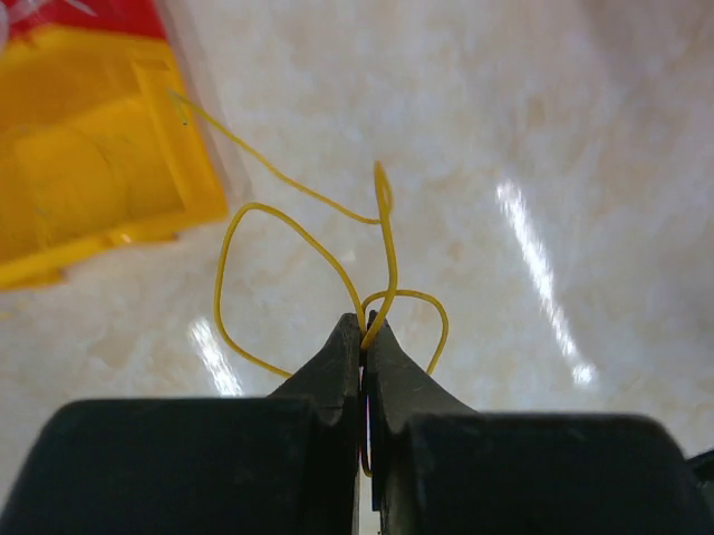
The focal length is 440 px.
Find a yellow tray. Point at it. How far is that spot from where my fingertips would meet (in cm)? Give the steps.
Where the fingertips would meet: at (365, 324), depth ~ 14.9 cm
Yellow tray: at (105, 172), depth ~ 30.4 cm
Ahead = object depth - fingertip depth = 30.4 - 14.9 = 15.5 cm
Right of the fingertips ~ -18.2 cm
Down from the fingertips ~ -8.7 cm
Total distance = sqrt(ahead**2 + right**2 + down**2) = sqrt(15.5**2 + (-18.2)**2 + (-8.7)**2) = 25.4 cm
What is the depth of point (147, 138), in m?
0.30
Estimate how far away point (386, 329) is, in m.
0.13
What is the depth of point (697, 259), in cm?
29.6
